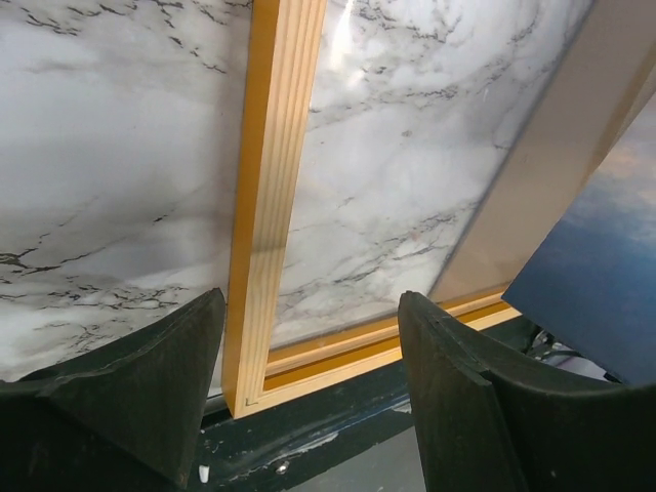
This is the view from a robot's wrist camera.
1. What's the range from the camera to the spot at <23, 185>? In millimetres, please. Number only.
117
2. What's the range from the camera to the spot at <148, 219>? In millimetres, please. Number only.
143
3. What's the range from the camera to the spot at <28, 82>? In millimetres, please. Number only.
105
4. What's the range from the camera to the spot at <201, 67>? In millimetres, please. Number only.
125
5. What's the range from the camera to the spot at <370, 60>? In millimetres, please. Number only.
155
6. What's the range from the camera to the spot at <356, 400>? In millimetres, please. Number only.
316
